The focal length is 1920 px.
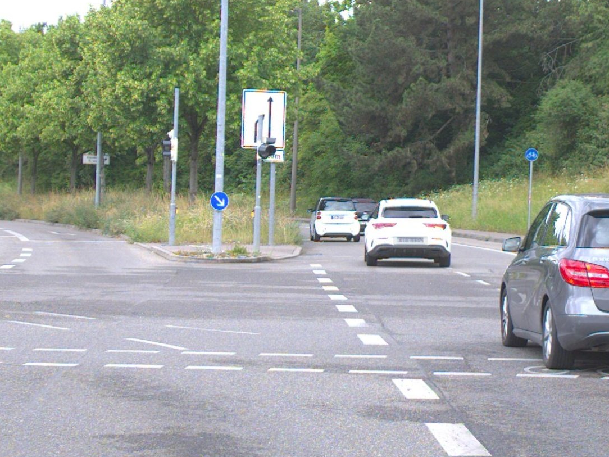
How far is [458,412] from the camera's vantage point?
523 inches

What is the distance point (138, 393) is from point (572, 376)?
13.2 feet

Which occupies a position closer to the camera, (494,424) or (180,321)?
(494,424)

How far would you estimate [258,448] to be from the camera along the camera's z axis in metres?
11.3

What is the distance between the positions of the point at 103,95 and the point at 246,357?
59774mm

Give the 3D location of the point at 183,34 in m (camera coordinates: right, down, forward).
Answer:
(-3.96, -6.30, 62.87)

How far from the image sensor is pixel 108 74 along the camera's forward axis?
7614 cm

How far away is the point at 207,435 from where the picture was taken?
11748 millimetres

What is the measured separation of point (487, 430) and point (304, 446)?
1.46 m

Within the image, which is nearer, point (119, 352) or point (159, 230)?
point (119, 352)

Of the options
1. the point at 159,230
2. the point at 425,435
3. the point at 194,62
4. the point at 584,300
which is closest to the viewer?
the point at 425,435

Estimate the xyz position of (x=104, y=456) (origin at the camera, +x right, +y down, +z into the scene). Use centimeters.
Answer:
(-112, 127, 1083)

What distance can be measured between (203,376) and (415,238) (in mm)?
24450

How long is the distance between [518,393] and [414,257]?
85.7 ft

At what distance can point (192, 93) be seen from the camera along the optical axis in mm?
52280

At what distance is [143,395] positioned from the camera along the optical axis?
1414 centimetres

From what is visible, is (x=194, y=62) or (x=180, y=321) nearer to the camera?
(x=180, y=321)

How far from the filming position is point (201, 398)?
1384cm

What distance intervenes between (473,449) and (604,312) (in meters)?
4.43

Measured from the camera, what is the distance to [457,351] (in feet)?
61.4

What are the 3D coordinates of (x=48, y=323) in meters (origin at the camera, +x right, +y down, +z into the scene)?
(-2.94, 1.08, 22.13)

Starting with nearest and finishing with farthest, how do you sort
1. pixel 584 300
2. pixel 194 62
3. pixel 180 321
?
pixel 584 300 < pixel 180 321 < pixel 194 62

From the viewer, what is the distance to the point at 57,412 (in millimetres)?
12780
